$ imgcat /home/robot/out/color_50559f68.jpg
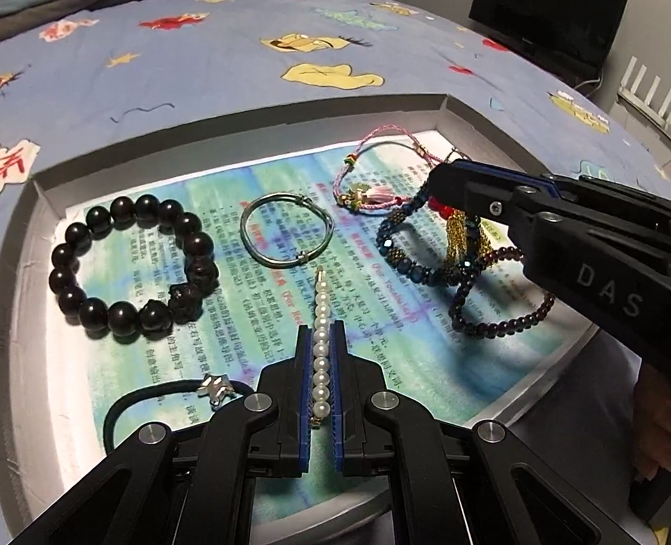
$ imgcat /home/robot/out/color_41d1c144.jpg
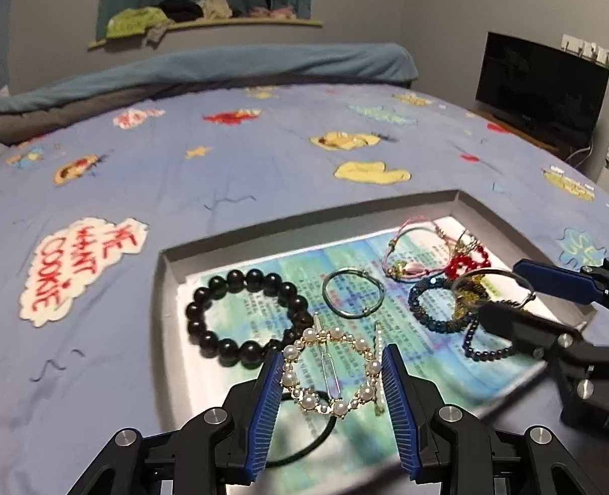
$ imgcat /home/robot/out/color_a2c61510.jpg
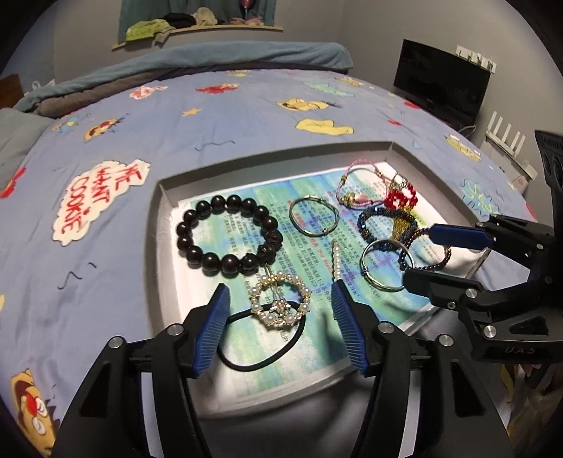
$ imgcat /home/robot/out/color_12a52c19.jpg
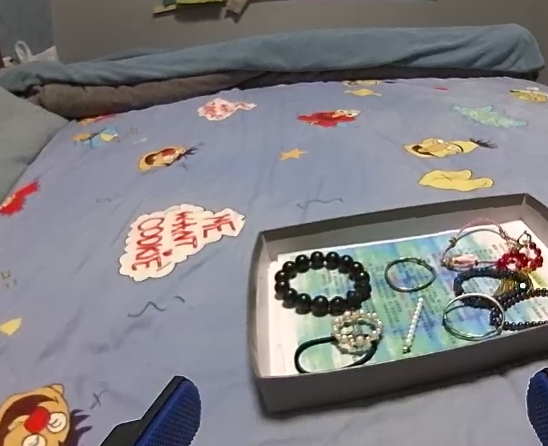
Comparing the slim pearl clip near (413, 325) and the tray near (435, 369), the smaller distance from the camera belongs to the tray.
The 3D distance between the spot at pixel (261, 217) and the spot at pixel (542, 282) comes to 0.323m.
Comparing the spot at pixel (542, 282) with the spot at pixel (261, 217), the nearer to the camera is the spot at pixel (542, 282).
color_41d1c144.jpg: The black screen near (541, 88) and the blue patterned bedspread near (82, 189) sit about 1.729m from each other.
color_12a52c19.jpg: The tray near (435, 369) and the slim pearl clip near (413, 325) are 0.060m apart.
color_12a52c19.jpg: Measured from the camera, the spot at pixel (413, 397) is 0.240m away.
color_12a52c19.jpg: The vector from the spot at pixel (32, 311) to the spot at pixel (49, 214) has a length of 0.249m.
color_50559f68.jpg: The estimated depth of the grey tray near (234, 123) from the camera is 0.177m.
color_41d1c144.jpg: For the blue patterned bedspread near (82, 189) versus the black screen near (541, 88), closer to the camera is the blue patterned bedspread.
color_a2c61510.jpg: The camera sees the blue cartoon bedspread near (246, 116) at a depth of 0.355m.
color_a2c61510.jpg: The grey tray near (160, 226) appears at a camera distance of 0.162m.
